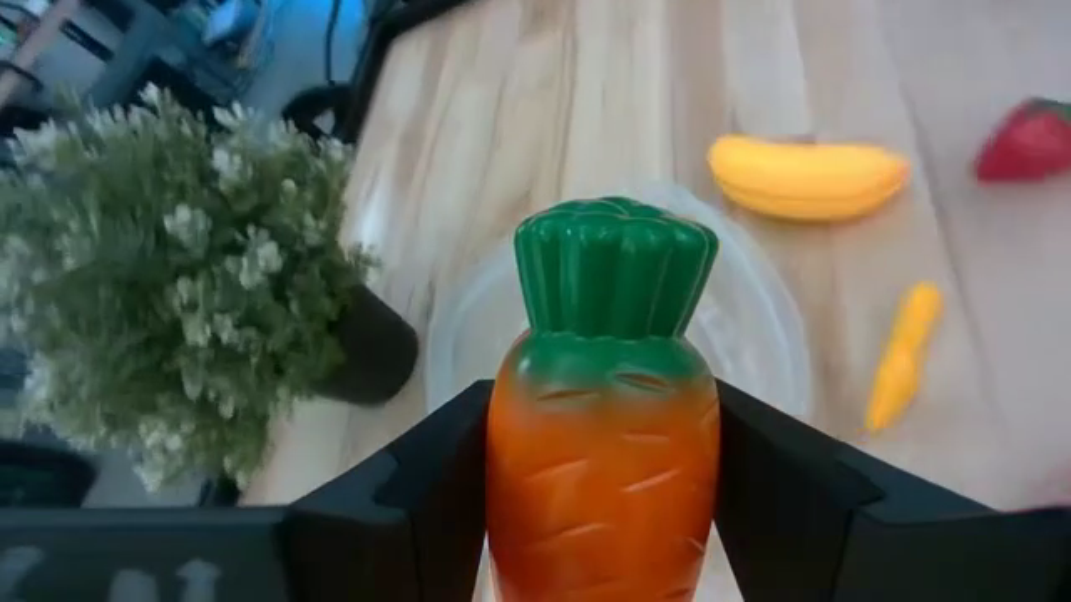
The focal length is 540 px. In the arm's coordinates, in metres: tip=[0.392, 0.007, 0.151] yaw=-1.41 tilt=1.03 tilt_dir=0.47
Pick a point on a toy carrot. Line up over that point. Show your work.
Toy carrot: pixel (604, 435)
Where the gripper would land: (590, 401)
Error right in the image: about 0.011 m
Error up in the image: about -0.017 m
Image right, in the arm's axes = (cos(yaw), sin(yaw)) = (cos(-1.41), sin(-1.41)) = (0.160, -0.987)
Image up, in the arm's axes = (-sin(yaw), cos(yaw)) = (0.987, 0.160)
Move = error right * image right + error up * image up = 0.011 * (0.160, -0.987) + (-0.017) * (0.987, 0.160) = (-0.015, -0.014) m
Target = tip + move = (0.392, 0.007) + (-0.015, -0.014) = (0.377, -0.007) m
Distance to move = sqrt((-0.015)^2 + (-0.014)^2) = 0.021 m
Lined up before moving (within 0.02 m)? 0.021 >= 0.02, so no
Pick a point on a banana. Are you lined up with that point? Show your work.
Banana: pixel (809, 183)
Where the gripper would land: (590, 401)
Error right in the image: about 0.069 m
Error up in the image: about 0.150 m
Image right, in the arm's axes = (cos(yaw), sin(yaw)) = (cos(-1.41), sin(-1.41)) = (0.160, -0.987)
Image up, in the arm's axes = (-sin(yaw), cos(yaw)) = (0.987, 0.160)
Move = error right * image right + error up * image up = 0.069 * (0.160, -0.987) + 0.150 * (0.987, 0.160) = (0.159, -0.044) m
Target = tip + move = (0.392, 0.007) + (0.159, -0.044) = (0.551, -0.037) m
Distance to move = sqrt(0.159^2 + (-0.044)^2) = 0.165 m
Lined up (within 0.02 m)? 0.165 >= 0.02, so no
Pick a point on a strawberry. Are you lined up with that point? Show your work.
Strawberry: pixel (1024, 153)
Where the gripper would land: (590, 401)
Error right in the image: about 0.149 m
Error up in the image: about 0.134 m
Image right, in the arm's axes = (cos(yaw), sin(yaw)) = (cos(-1.41), sin(-1.41)) = (0.160, -0.987)
Image up, in the arm's axes = (-sin(yaw), cos(yaw)) = (0.987, 0.160)
Move = error right * image right + error up * image up = 0.149 * (0.160, -0.987) + 0.134 * (0.987, 0.160) = (0.156, -0.126) m
Target = tip + move = (0.392, 0.007) + (0.156, -0.126) = (0.548, -0.119) m
Distance to move = sqrt(0.156^2 + (-0.126)^2) = 0.201 m
Lined up (within 0.02 m)? 0.201 >= 0.02, so no
